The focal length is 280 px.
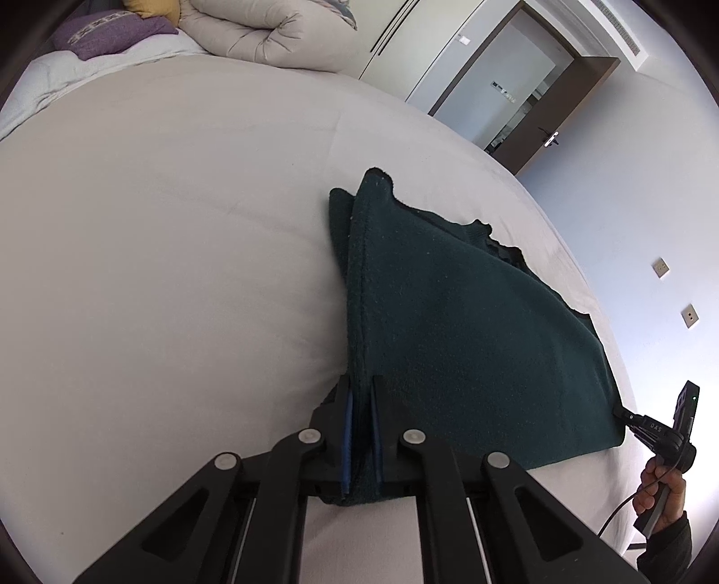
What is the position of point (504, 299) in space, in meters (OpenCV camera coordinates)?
(0.139, -0.013, 0.245)

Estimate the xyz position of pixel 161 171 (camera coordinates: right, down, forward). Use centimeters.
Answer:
(-15.8, -11.0, 15.4)

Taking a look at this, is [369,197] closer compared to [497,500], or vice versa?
[497,500]

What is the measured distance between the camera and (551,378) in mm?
217

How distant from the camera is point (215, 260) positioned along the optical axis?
5.58 inches

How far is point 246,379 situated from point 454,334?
0.134 metres

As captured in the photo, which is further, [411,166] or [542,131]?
[542,131]

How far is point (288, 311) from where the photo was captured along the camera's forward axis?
14.9 cm

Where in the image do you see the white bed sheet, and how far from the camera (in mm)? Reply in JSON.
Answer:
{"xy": [157, 269], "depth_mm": 119}

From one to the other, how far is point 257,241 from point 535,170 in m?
2.431

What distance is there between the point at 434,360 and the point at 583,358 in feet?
0.938

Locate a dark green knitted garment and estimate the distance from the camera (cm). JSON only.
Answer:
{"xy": [458, 324], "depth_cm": 18.9}

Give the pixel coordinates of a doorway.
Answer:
(530,99)

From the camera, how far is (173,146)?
0.574ft

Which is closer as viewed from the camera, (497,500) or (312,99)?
(497,500)

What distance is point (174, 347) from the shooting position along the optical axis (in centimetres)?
10.6

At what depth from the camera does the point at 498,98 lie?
7.897ft

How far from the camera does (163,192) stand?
146mm

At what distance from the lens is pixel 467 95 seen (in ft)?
7.838

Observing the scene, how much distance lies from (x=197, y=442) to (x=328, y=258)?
0.459 feet
